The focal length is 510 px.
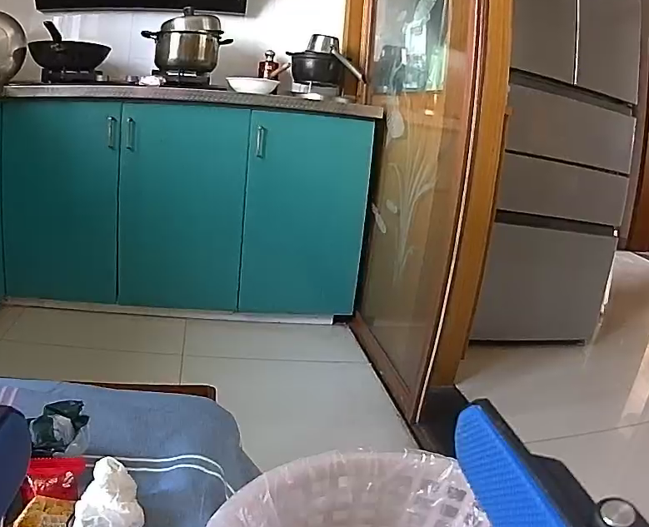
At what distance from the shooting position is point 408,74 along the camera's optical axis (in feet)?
4.92

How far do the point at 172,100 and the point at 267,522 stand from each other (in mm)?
1454

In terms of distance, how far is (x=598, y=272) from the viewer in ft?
6.12

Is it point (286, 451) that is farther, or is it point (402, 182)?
point (402, 182)

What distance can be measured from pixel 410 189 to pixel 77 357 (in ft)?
3.61

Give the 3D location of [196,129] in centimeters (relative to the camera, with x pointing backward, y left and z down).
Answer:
(-157.0, 40.4, -43.3)

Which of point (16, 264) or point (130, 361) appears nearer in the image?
point (130, 361)

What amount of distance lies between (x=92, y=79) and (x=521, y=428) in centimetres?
182.7

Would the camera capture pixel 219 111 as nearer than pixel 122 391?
No

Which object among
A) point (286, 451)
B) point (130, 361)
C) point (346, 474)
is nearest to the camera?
point (346, 474)

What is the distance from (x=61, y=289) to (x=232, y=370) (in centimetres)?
69.9

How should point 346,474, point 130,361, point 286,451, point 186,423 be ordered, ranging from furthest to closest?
point 130,361 > point 286,451 > point 186,423 > point 346,474

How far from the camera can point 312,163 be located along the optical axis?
1690 mm

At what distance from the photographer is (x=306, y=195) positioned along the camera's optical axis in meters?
1.72

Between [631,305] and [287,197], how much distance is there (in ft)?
7.24

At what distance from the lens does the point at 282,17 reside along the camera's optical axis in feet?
6.57

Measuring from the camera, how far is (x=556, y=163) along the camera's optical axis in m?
1.69

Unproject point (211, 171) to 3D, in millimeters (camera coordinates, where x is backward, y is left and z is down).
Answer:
(-1620, 364, -302)

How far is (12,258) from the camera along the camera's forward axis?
1544 millimetres

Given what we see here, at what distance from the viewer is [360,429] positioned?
4.224 ft

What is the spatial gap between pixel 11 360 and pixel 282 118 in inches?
44.84

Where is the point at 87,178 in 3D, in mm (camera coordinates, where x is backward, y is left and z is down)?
(-1532, 769, -282)

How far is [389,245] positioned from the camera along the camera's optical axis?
1.62 meters
